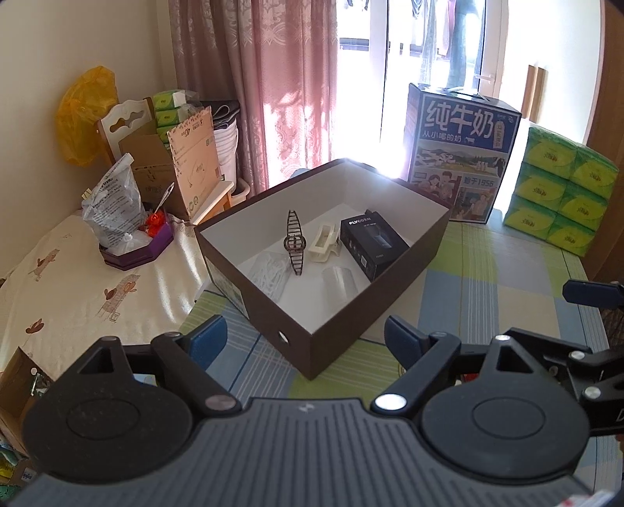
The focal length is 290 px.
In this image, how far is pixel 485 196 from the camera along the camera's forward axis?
561 millimetres

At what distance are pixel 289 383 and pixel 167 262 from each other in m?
0.75

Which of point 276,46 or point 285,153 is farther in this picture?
point 285,153

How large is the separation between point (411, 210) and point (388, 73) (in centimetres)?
132.7

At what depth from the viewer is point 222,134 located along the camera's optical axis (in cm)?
139.2

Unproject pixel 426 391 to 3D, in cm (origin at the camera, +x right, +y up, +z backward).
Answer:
(3.1, -3.7, -6.5)

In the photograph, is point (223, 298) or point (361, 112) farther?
point (361, 112)

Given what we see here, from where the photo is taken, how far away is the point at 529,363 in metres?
0.07

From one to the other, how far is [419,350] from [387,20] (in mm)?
1754

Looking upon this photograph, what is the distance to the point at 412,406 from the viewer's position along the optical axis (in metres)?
0.06

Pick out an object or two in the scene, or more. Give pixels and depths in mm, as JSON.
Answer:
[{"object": "upright dark slatted clip", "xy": [295, 246], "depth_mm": 537}, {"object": "purple tray", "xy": [133, 250], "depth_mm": 904}, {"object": "cream clip", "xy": [324, 250], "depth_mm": 512}, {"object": "black FLYCO box", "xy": [373, 244], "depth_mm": 492}, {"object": "checked tablecloth", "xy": [488, 281], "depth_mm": 483}, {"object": "brown box", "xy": [371, 308], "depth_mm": 380}]

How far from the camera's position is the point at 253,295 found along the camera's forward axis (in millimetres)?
349

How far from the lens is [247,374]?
368 mm

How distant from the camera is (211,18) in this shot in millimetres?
1214

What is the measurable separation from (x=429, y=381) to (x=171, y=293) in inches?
35.24

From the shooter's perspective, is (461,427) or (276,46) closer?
(461,427)

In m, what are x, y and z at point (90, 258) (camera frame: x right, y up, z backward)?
(-0.900, -0.038, -0.963)

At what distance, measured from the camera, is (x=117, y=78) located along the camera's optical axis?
1.25m
